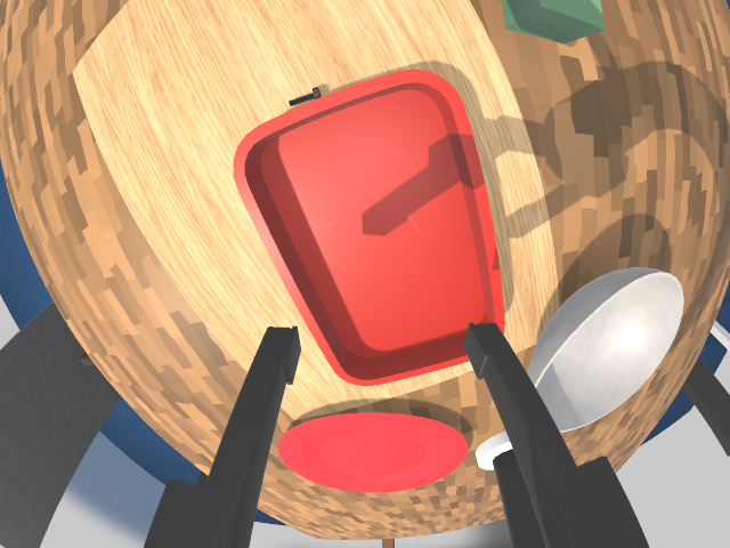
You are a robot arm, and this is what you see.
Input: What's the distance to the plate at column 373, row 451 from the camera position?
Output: I'd say 316 millimetres.
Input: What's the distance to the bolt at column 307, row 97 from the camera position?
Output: I'd say 145 millimetres.
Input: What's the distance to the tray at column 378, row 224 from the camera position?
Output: I'd say 185 millimetres.
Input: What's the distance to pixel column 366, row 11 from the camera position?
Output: I'd say 123 millimetres.
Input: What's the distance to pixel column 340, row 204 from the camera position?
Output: I'd say 179 millimetres.
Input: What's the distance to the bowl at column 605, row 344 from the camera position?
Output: I'd say 228 millimetres.
